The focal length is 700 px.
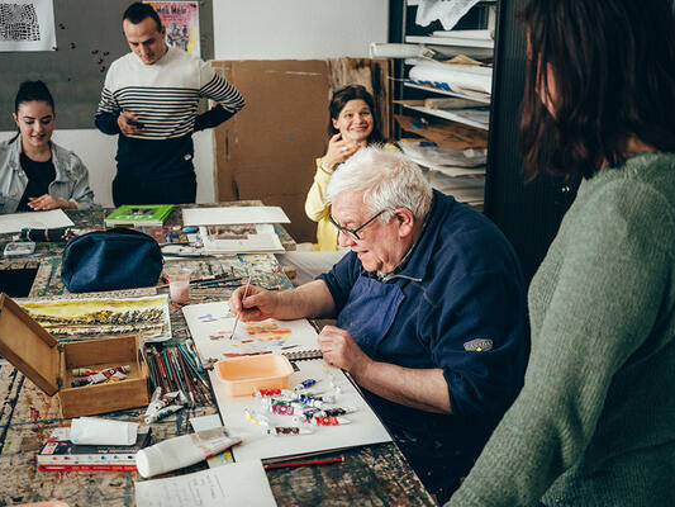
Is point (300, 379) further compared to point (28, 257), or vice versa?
point (28, 257)

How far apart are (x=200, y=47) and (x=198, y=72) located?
95 cm

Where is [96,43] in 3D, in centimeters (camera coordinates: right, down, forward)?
(-151, -131, 438)

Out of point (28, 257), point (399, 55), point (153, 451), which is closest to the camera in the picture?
point (153, 451)

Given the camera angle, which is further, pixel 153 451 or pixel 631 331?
pixel 153 451

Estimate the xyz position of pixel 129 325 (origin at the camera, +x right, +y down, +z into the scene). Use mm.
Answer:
(-568, 196, 1913)

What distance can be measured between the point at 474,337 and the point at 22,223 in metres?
2.11

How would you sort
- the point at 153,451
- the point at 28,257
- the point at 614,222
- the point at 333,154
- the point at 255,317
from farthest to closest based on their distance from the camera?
the point at 333,154, the point at 28,257, the point at 255,317, the point at 153,451, the point at 614,222

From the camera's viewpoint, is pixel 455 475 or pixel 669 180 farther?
pixel 455 475

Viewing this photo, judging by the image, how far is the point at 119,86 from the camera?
3.65 meters

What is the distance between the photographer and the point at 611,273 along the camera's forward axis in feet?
2.82

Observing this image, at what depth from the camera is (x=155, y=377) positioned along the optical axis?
1.61 m

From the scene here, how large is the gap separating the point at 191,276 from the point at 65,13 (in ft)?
9.14

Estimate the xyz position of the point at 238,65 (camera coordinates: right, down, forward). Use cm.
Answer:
(-66, -125, 464)

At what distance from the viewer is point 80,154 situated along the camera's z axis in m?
4.53

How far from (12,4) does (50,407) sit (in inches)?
141

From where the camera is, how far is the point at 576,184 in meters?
2.52

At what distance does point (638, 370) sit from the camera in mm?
959

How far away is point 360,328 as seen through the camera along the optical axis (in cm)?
188

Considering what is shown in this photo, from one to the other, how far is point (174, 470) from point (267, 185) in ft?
12.2

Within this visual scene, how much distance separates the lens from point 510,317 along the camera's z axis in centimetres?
159

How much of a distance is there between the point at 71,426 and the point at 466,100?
2.90 meters

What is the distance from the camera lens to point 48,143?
3.46m
